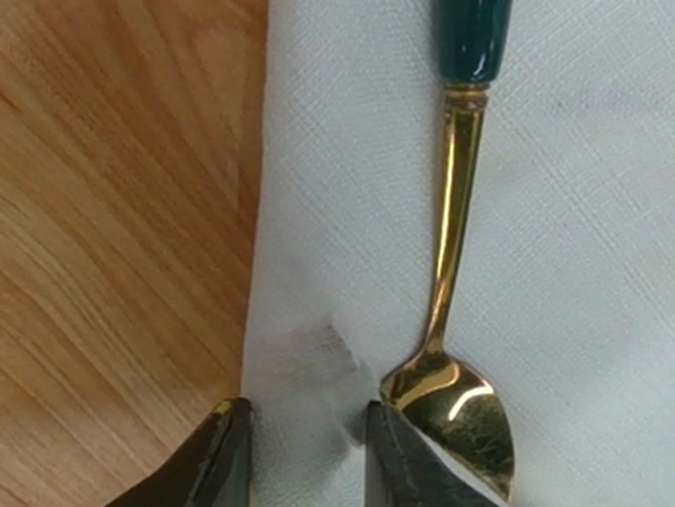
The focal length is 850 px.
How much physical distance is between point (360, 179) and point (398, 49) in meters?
0.023

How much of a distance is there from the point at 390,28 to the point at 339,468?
85 millimetres

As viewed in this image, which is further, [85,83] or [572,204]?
[572,204]

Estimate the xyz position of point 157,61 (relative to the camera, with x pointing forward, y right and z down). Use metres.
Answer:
(0.135, -0.029, -0.030)

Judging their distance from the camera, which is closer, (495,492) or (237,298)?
(237,298)

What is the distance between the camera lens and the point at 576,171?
170mm

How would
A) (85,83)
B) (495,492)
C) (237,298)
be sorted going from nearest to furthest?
(85,83)
(237,298)
(495,492)

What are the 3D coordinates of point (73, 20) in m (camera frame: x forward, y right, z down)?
(0.129, -0.040, -0.035)

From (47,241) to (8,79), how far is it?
2.6cm

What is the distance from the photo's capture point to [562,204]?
0.172 meters

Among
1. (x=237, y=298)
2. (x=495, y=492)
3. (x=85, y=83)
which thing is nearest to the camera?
(x=85, y=83)

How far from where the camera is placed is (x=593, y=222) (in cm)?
17.6

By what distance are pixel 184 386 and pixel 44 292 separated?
32mm

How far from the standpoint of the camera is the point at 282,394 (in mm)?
162

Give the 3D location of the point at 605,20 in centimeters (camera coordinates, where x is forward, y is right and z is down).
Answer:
(16.1, 4.9, -4.3)

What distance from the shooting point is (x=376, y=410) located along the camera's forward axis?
0.147m

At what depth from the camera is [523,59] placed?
158mm

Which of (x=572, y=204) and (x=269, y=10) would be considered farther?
(x=572, y=204)

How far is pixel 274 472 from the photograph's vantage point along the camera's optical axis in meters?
0.163

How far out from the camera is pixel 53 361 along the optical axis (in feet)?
0.477

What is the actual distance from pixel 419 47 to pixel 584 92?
0.119ft

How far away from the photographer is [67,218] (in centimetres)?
13.8

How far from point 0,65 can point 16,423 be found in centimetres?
6.2
